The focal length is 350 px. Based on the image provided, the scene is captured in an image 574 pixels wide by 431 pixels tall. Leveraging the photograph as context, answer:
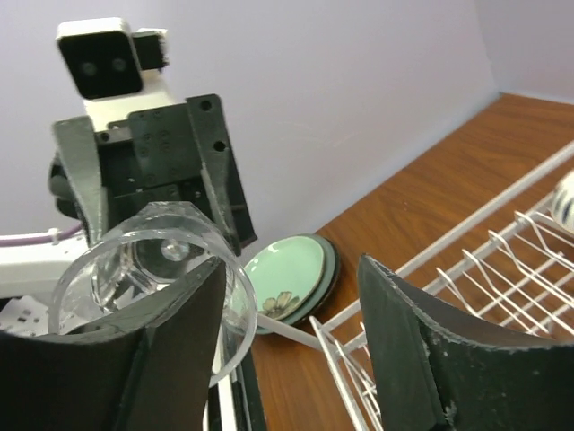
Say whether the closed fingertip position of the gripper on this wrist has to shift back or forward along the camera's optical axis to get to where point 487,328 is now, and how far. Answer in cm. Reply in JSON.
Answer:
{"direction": "back", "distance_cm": 7.6}

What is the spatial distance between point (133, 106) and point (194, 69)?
0.41 meters

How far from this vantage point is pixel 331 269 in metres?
0.59

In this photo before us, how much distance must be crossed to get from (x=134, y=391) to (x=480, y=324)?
7.1cm

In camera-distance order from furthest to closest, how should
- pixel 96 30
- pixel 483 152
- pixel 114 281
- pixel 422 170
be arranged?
pixel 422 170, pixel 483 152, pixel 96 30, pixel 114 281

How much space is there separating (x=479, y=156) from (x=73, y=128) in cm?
63.9

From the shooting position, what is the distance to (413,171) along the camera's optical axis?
721 millimetres

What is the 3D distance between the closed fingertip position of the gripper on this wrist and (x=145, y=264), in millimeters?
73

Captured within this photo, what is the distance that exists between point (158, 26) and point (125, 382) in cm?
63.7

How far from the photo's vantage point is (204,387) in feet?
0.36

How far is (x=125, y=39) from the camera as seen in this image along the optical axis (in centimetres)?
21.9

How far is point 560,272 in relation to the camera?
417 mm

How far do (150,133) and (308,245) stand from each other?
0.47 m

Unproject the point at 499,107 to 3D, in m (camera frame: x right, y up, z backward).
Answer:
(0.416, 0.231, -0.709)

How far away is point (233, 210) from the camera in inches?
9.11

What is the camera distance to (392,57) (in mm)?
673

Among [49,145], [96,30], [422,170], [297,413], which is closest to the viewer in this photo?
[96,30]

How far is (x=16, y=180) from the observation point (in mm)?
601

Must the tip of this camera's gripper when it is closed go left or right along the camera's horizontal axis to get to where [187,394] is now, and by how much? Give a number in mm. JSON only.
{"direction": "left", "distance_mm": 27}

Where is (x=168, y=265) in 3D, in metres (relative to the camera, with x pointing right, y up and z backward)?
(-0.063, -0.022, -0.176)

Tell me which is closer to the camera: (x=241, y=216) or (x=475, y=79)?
(x=241, y=216)

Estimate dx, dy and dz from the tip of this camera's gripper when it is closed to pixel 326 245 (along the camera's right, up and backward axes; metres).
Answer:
(0.060, -0.026, -0.490)

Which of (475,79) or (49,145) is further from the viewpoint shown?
(475,79)

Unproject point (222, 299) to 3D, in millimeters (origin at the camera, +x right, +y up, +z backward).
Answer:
(-28, -30, -136)

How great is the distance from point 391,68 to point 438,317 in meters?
0.70

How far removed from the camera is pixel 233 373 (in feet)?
1.92
